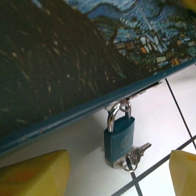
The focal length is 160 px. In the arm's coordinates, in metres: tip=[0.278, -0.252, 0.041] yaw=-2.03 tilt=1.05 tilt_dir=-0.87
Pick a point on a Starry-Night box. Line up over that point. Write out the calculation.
Starry-Night box: pixel (48, 61)
Going straight down, the gripper lands at: (94, 161)
Offset right in the image ≈ -0.053 m
Offset up in the image ≈ 0.021 m
Image right, in the arm's axes = (cos(yaw), sin(yaw)) = (cos(-2.03), sin(-2.03)) = (-0.443, -0.896)
Image up, in the arm's axes = (-sin(yaw), cos(yaw)) = (0.896, -0.443)
Move = offset right × image right + offset up × image up = -0.053 × (-0.443, -0.896) + 0.021 × (0.896, -0.443) = (0.042, 0.038) m
New position = tip + move = (0.278, -0.252) + (0.042, 0.038) = (0.320, -0.214) m
Length of the move = √(0.042² + 0.038²) = 0.057 m
Lined up before the move (within 0.02 m)? 0.057 ≥ 0.02, so no
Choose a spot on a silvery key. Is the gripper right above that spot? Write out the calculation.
Silvery key: pixel (141, 150)
Going straight down, the gripper lands at: (94, 161)
Offset right in the image ≈ 0.047 m
Offset up in the image ≈ 0.012 m
Image right, in the arm's axes = (cos(yaw), sin(yaw)) = (cos(-2.03), sin(-2.03)) = (-0.443, -0.896)
Image up, in the arm's axes = (-sin(yaw), cos(yaw)) = (0.896, -0.443)
Move = offset right × image right + offset up × image up = 0.047 × (-0.443, -0.896) + 0.012 × (0.896, -0.443) = (-0.010, -0.047) m
New position = tip + move = (0.278, -0.252) + (-0.010, -0.047) = (0.268, -0.299) m
Length of the move = √((-0.010)² + (-0.047)²) = 0.048 m
Lined up (within 0.02 m)? 0.048 ≥ 0.02, so no
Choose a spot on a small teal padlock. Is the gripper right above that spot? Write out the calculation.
Small teal padlock: pixel (119, 141)
Going straight down, the gripper lands at: (94, 161)
Offset right in the image ≈ 0.005 m
Offset up in the image ≈ 0.011 m
Image right, in the arm's axes = (cos(yaw), sin(yaw)) = (cos(-2.03), sin(-2.03)) = (-0.443, -0.896)
Image up, in the arm's axes = (-sin(yaw), cos(yaw)) = (0.896, -0.443)
Move = offset right × image right + offset up × image up = 0.005 × (-0.443, -0.896) + 0.011 × (0.896, -0.443) = (0.008, -0.009) m
New position = tip + move = (0.278, -0.252) + (0.008, -0.009) = (0.286, -0.261) m
Length of the move = √(0.008² + (-0.009)²) = 0.012 m
Lined up (within 0.02 m)? 0.012 < 0.02, so yes
